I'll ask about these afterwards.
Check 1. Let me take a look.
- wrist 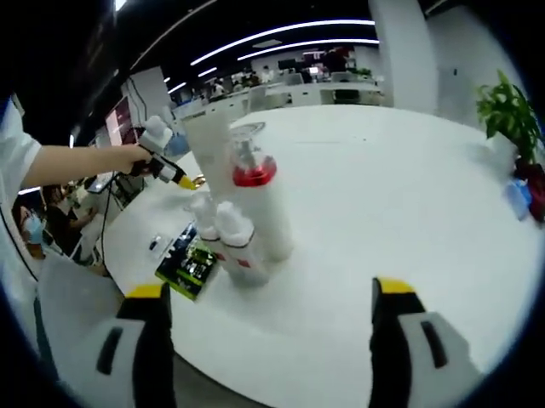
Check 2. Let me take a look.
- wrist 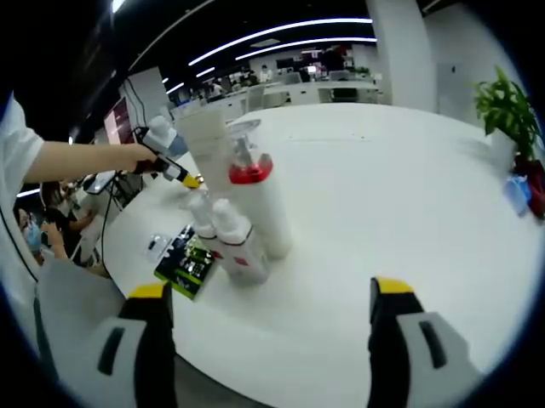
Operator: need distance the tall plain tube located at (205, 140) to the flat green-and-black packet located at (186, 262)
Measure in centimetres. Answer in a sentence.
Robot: The distance of the tall plain tube located at (205, 140) from the flat green-and-black packet located at (186, 262) is about 18.9 centimetres.
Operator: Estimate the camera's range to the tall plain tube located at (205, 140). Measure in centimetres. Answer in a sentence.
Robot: The tall plain tube located at (205, 140) sits 16.3 centimetres from the camera.
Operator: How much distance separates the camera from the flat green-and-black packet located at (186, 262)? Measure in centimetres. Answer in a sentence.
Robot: The flat green-and-black packet located at (186, 262) sits 24.6 centimetres from the camera.
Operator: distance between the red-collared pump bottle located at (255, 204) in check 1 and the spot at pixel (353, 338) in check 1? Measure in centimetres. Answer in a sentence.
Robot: The red-collared pump bottle located at (255, 204) in check 1 and the spot at pixel (353, 338) in check 1 sit about 17.2 centimetres from each other.
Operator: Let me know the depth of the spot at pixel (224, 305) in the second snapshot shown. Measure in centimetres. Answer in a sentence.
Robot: Seen from the camera, the spot at pixel (224, 305) in the second snapshot shown lies at a depth of 18.7 centimetres.
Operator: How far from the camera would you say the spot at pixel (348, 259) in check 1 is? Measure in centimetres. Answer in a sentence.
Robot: The spot at pixel (348, 259) in check 1 appears at a camera distance of 20.2 centimetres.
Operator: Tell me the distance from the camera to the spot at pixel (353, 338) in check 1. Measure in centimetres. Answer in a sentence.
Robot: In camera coordinates, the spot at pixel (353, 338) in check 1 has a depth of 12.6 centimetres.
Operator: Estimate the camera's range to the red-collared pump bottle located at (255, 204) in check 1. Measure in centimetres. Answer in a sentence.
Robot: The depth of the red-collared pump bottle located at (255, 204) in check 1 is 16.7 centimetres.
